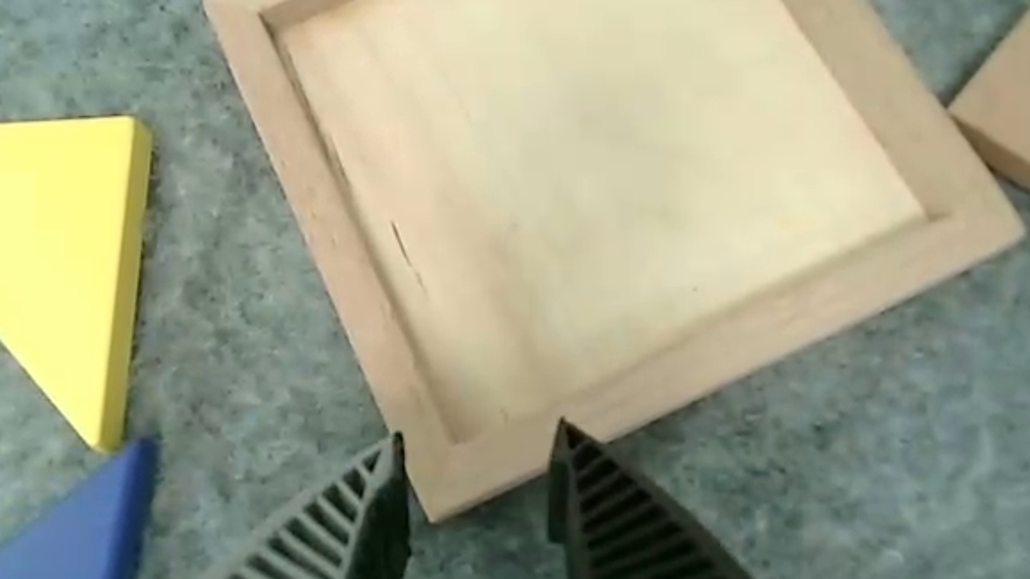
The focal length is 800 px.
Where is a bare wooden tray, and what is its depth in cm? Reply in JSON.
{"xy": [604, 161], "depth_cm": 15.2}
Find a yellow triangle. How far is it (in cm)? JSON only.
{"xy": [34, 205], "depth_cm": 15.7}
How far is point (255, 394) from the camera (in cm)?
15.1
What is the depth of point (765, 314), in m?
0.143
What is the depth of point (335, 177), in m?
0.156
